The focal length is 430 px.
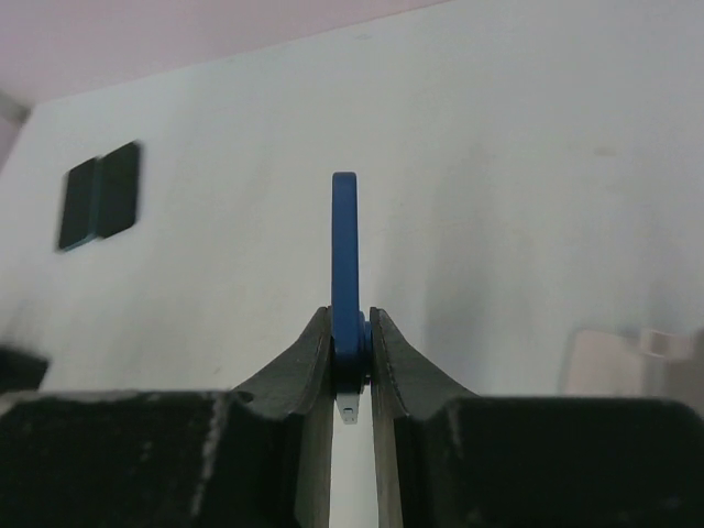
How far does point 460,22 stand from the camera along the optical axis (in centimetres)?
49.1

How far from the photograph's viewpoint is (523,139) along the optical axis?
1.320ft

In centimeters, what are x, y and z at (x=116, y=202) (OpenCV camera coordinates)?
(-33.2, -8.8, 58.9)

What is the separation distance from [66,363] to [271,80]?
1.441 feet

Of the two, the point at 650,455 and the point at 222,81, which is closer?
the point at 650,455

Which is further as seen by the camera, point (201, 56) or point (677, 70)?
point (201, 56)

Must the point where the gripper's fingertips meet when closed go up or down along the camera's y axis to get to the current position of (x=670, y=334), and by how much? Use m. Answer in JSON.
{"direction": "down", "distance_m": 0.031}

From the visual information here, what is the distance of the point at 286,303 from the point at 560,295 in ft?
0.814

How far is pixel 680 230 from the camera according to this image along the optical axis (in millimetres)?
323

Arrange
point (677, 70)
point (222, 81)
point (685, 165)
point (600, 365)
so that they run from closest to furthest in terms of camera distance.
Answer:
point (600, 365), point (685, 165), point (677, 70), point (222, 81)

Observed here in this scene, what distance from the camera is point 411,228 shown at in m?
0.409

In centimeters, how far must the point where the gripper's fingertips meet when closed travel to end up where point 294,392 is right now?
7.4

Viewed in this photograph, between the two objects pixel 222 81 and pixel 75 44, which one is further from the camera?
pixel 75 44

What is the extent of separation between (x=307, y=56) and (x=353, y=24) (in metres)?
0.073

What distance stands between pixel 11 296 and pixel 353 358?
69.5cm

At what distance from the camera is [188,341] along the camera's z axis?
45.5 cm

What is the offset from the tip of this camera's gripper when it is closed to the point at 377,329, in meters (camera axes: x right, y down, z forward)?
(0.007, 0.000, -0.032)

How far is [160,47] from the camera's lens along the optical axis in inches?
25.31

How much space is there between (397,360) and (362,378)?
2.6 cm

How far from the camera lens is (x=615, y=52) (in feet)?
1.321

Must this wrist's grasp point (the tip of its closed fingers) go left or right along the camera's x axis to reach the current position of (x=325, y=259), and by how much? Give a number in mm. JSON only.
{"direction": "left", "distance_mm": 31}

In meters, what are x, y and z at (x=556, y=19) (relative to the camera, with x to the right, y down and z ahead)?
(0.208, -0.258, 0.443)

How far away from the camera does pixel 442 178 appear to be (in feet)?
1.371

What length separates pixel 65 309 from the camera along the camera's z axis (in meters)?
0.550

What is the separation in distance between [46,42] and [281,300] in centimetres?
60.7

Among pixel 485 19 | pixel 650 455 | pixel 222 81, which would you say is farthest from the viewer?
pixel 222 81

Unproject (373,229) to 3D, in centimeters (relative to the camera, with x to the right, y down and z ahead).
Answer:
(1.6, -3.7, 42.5)
